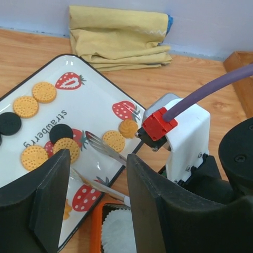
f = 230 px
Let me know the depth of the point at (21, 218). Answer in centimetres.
6cm
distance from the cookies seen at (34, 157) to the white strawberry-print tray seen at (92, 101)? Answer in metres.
0.17m
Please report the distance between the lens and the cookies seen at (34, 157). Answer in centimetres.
39cm
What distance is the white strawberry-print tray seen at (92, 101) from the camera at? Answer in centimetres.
49cm
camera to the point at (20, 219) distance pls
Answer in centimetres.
6cm
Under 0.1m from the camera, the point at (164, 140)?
no
